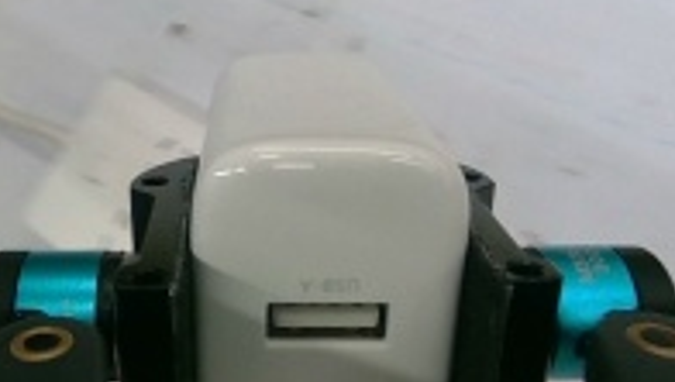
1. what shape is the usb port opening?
the port opening is a rectangle.
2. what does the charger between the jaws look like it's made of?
it looks like it's made of glossy plastic.
3. Which has the larger distance to the camera, the surface at (x=456, y=43) or the white block-shaped USB charger at (x=325, y=314)? Use a full sentence.
Out of the surface at (x=456, y=43) and the white block-shaped USB charger at (x=325, y=314), the one further from the camera is the surface at (x=456, y=43).
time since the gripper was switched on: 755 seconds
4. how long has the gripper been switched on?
it's been on for 755 seconds.
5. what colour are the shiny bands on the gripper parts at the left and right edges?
the shiny bands are bright teal blue.
